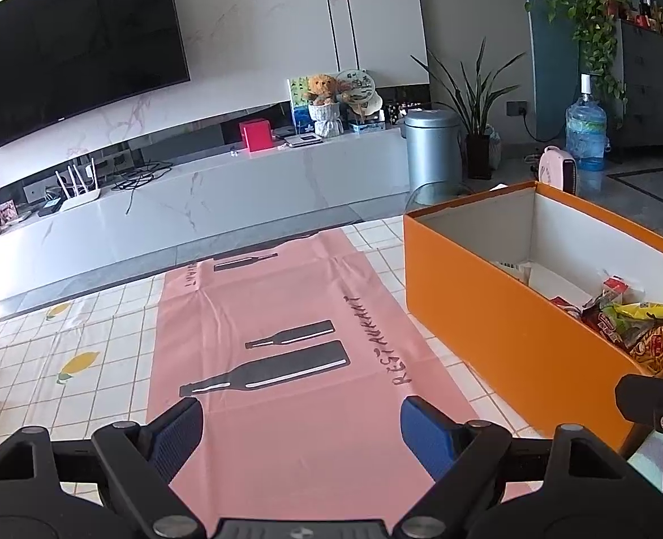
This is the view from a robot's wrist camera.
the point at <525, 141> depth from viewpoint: 2.37 m
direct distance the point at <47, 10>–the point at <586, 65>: 2.97 m
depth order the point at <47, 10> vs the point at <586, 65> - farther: the point at <586, 65>
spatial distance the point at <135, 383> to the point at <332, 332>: 0.23 m
